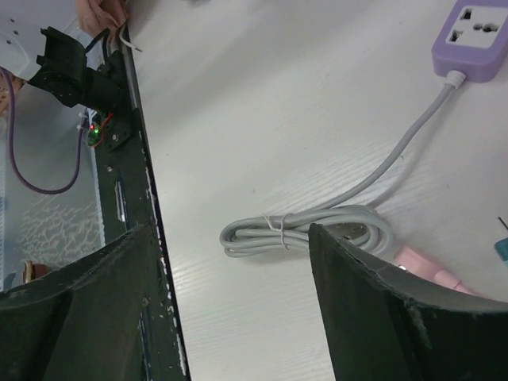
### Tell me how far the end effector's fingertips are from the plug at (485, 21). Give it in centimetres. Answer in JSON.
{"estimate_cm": 28.6}

